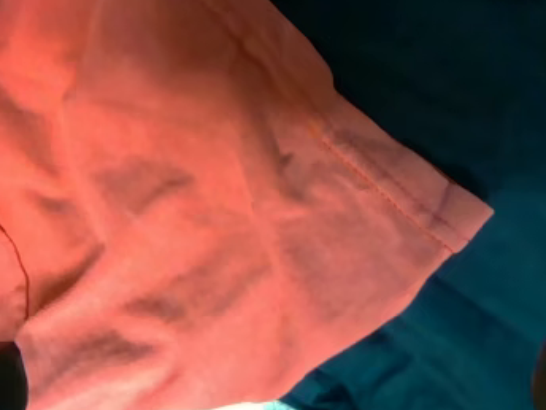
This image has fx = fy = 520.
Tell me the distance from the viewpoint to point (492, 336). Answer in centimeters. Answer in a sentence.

The z-distance from the camera to point (492, 336) is 21.0 cm.

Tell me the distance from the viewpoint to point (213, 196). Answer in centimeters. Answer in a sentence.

The z-distance from the camera to point (213, 196) is 19.9 cm.

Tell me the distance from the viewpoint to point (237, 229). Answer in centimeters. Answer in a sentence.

The z-distance from the camera to point (237, 229) is 20.2 cm.

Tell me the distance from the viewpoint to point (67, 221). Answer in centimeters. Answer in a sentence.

The z-distance from the camera to point (67, 221) is 20.7 cm.

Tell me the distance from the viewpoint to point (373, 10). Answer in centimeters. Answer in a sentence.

The z-distance from the camera to point (373, 10) is 18.8 cm.

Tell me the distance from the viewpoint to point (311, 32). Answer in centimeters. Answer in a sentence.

The z-distance from the camera to point (311, 32) is 19.2 cm.

